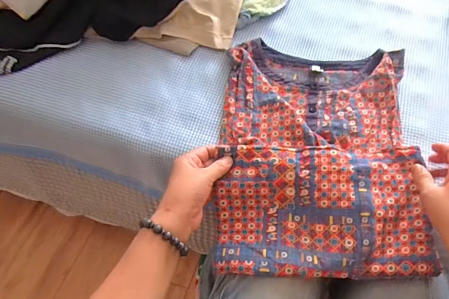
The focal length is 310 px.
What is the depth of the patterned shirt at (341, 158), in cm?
46.1
